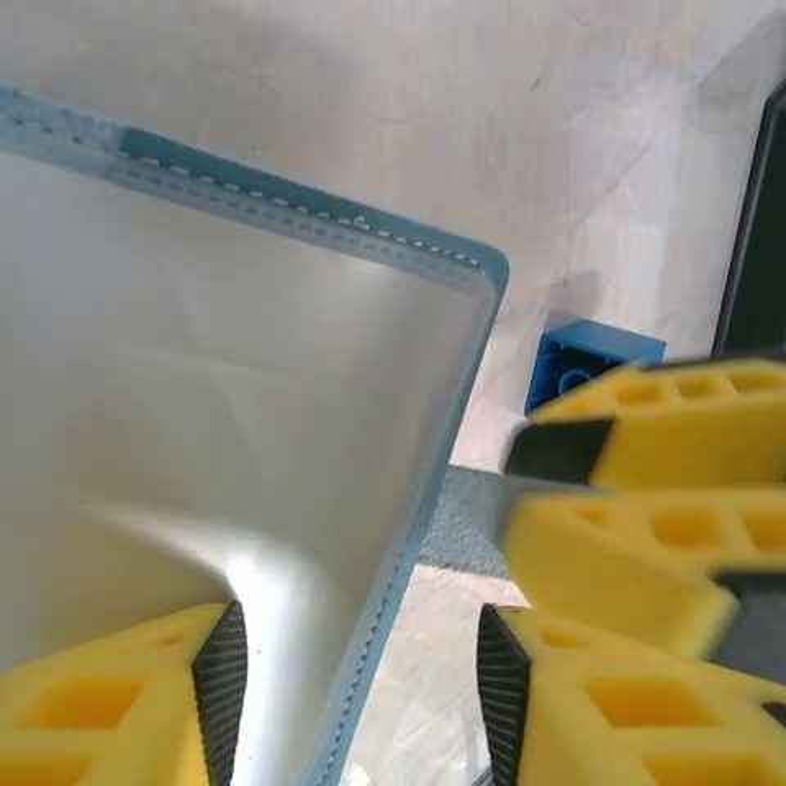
Operator: By how much, and which way, is the blue cube at (580, 351) off to the side of the gripper, in cm? Don't use digits.
Robot: Eight centimetres to the right.
Operator: Depth of the blue cube at (580, 351) from the viewer, in cm? Don't use digits.
Robot: Twenty-two centimetres.
